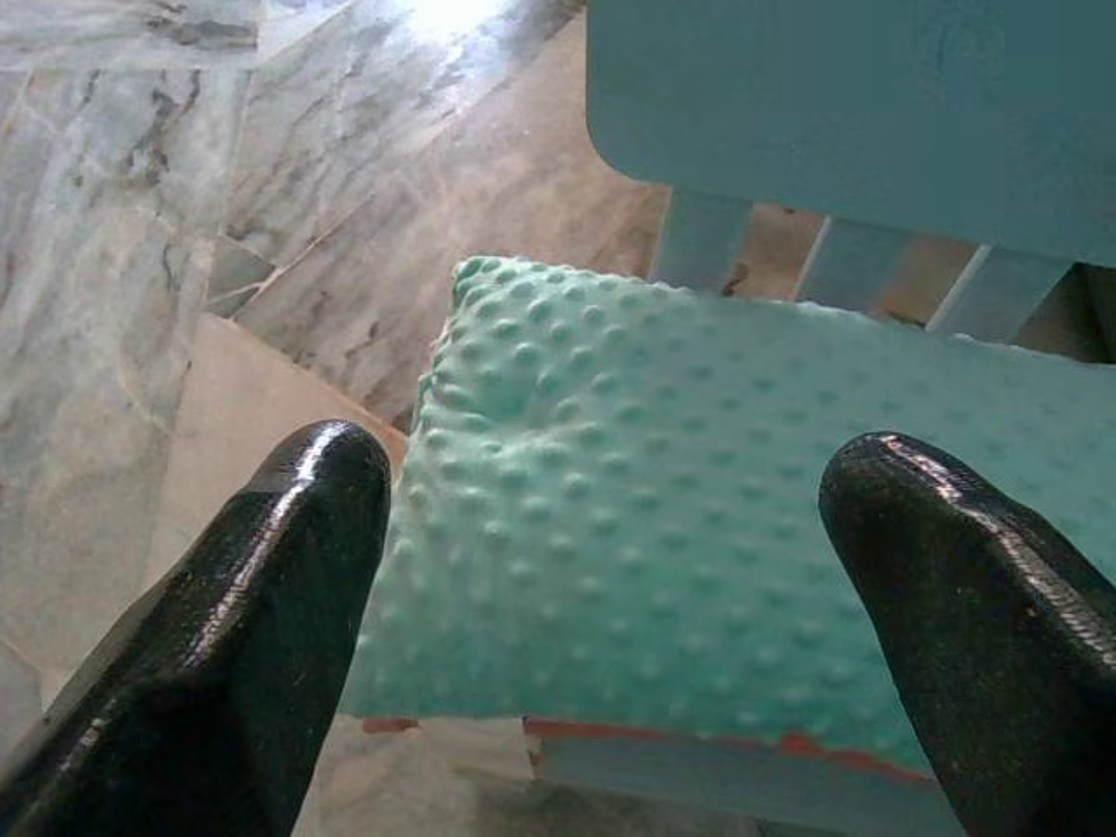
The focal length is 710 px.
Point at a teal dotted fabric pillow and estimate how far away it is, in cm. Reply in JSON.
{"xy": [611, 557], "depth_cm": 29.1}
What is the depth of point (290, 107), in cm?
106.9
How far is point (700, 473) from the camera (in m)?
0.307
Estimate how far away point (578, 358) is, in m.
0.346
